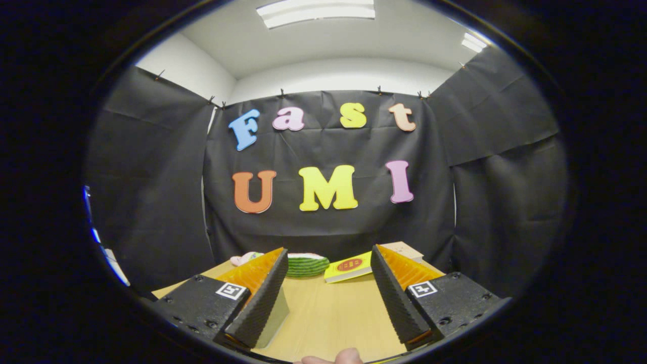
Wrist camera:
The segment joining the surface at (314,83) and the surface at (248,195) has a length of 134.3 cm.
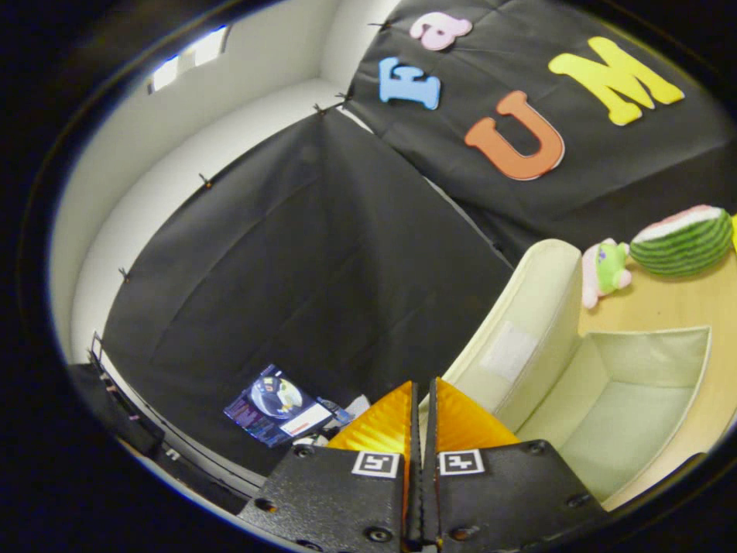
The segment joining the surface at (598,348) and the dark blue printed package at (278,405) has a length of 100.8 cm.
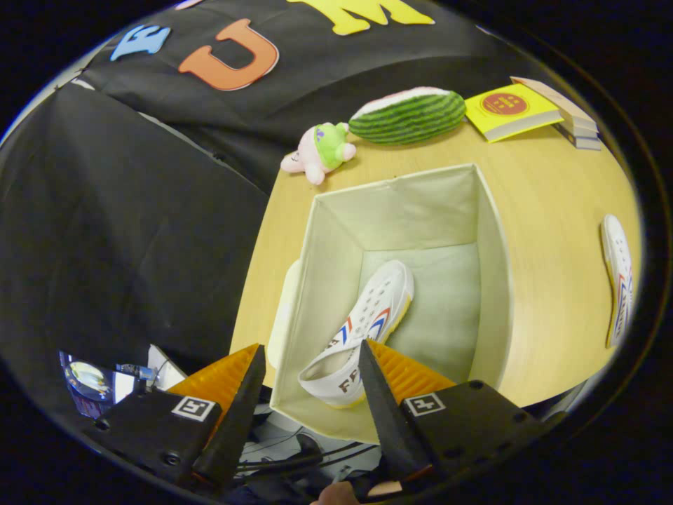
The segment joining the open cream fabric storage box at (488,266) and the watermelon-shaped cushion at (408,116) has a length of 38.3 cm.
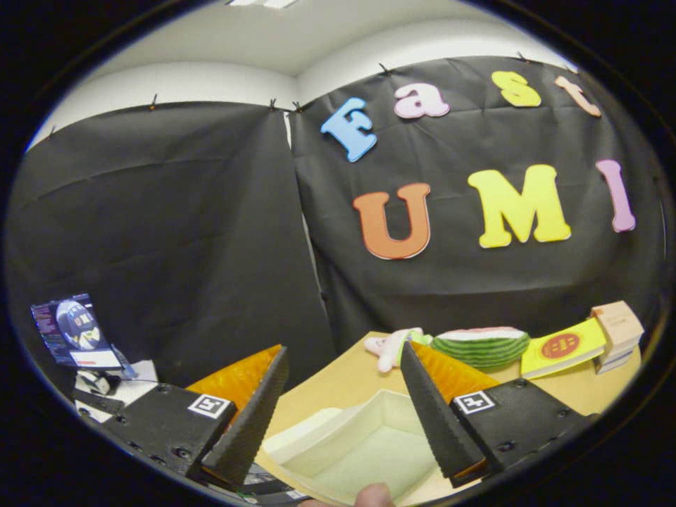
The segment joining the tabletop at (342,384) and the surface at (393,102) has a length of 135.2 cm.
